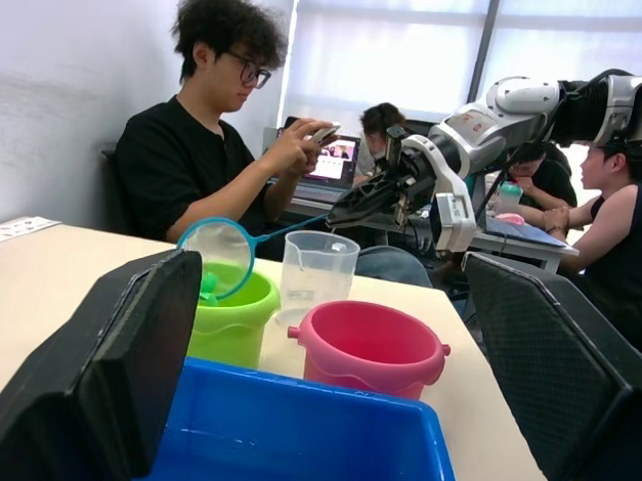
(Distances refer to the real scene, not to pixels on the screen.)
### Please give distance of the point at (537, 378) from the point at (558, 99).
Around 0.358m, point to point.

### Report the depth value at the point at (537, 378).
Roughly 0.069m from the viewpoint.

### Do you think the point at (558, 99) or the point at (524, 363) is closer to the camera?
It's the point at (524, 363).

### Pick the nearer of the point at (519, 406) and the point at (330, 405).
Looks like the point at (519, 406).

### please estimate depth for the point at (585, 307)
0.068m, roughly.

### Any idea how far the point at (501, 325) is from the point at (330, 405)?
It's about 0.190m.

